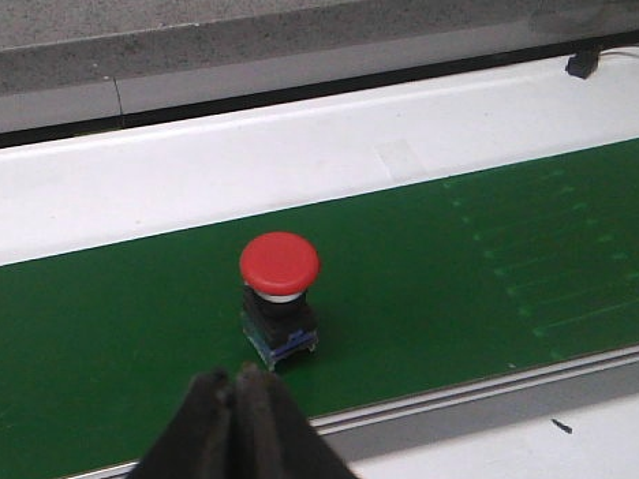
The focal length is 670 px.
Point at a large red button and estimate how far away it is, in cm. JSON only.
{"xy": [279, 261], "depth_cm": 32.0}
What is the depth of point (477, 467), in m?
0.393
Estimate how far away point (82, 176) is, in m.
0.563
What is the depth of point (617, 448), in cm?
39.7
